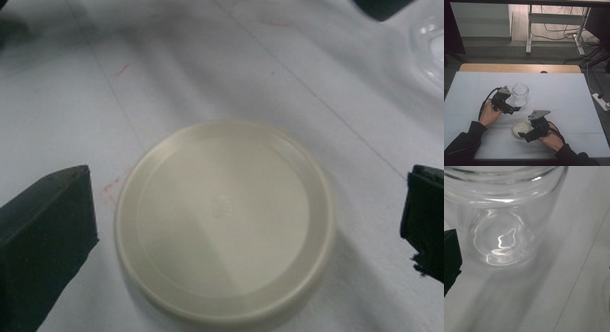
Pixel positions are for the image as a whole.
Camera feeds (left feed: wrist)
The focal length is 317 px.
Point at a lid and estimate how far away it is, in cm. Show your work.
Pixel: (224, 219)
Edges: (115, 223), (334, 223)
Size in the image = 334 - 115 = 219 px
Actual size ≈ 7.8 cm
Distance from the camera = focal length · actual size / size in the image = 317 · 7.8 / 219 = 11.3 cm
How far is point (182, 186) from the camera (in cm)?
12.2
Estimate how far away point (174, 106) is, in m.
0.172
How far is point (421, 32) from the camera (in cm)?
18.5
